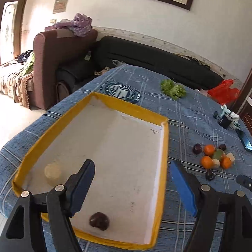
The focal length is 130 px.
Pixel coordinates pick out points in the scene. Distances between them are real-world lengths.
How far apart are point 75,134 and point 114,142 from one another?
8.9 cm

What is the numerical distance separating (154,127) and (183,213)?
0.785 ft

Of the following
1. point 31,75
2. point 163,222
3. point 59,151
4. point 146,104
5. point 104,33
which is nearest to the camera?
point 163,222

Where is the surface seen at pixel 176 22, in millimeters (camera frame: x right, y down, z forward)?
(625, -1344, 1198)

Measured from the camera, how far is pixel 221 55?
1.235 metres

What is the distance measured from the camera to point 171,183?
0.240m

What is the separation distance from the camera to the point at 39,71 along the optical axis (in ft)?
3.292

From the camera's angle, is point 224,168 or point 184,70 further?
point 184,70

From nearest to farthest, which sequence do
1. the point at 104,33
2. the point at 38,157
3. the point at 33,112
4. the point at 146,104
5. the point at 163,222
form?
1. the point at 163,222
2. the point at 38,157
3. the point at 146,104
4. the point at 33,112
5. the point at 104,33

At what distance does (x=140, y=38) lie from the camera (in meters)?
1.461

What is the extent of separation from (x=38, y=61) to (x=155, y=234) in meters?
1.425

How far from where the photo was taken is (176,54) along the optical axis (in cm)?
143.8

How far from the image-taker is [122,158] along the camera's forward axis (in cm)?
26.1

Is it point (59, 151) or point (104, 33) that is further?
point (104, 33)

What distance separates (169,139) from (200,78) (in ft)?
4.730

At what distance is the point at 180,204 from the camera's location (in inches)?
8.04

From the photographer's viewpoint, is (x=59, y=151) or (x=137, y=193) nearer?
(x=137, y=193)

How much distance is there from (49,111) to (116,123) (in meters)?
0.187

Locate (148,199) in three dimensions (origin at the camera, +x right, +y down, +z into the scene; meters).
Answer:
(0.039, 0.131, 0.204)

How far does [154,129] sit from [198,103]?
1.304ft

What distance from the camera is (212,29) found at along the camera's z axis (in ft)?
3.501

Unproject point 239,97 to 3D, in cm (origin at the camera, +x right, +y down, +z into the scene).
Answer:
(153.2, -39.2, 123.7)

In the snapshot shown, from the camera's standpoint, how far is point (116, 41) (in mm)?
1406
